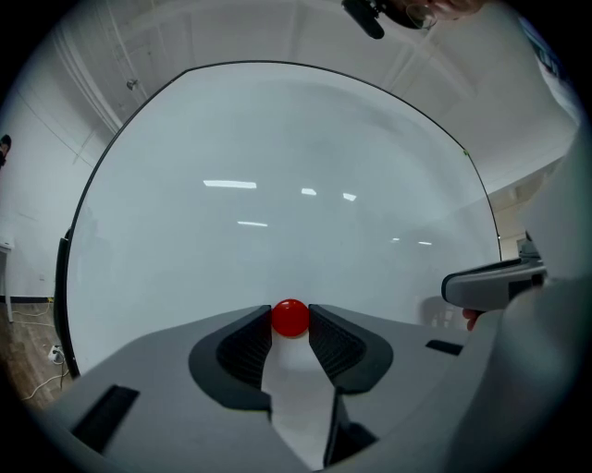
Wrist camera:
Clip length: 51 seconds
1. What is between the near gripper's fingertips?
A round, shiny red object is between the fingertips.
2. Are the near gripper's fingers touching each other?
No, the fingers are apart, with a gap between them.
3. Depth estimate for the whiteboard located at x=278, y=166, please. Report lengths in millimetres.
139 millimeters
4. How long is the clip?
51 seconds
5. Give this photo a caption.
A gripper holds a round red object in front of a large whiteboard.
